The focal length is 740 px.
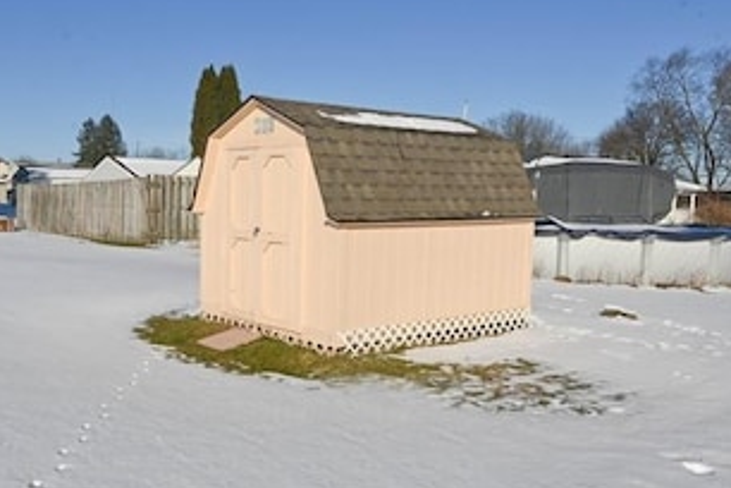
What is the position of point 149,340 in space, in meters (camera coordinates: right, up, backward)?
(-2.85, -1.27, -9.38)

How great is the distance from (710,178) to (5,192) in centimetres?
5432

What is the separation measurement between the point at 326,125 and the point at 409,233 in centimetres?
174

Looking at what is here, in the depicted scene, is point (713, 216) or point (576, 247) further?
point (713, 216)

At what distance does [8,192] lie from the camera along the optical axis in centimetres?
5824

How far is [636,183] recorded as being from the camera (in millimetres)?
36410

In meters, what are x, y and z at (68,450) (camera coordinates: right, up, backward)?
(-2.17, -1.51, -5.09)

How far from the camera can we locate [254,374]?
8.13 meters

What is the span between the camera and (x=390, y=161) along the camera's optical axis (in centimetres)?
988

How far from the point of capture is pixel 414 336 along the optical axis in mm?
9936

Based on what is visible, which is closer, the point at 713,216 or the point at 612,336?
the point at 612,336

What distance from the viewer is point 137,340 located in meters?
9.33

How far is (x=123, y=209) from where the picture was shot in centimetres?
2351

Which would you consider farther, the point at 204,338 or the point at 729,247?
the point at 729,247

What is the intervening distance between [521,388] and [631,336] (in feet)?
12.9

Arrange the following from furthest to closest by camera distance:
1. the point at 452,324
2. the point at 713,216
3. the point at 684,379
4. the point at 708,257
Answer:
1. the point at 713,216
2. the point at 708,257
3. the point at 452,324
4. the point at 684,379

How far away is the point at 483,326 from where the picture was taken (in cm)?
1094

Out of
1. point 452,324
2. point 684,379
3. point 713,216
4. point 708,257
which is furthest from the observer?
point 713,216

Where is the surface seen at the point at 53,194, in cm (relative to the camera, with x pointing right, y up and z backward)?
(-1135, 180, -2569)

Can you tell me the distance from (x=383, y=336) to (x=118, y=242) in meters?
16.1

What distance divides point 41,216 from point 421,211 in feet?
68.3

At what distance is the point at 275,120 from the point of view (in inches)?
374

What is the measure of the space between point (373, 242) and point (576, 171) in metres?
27.0
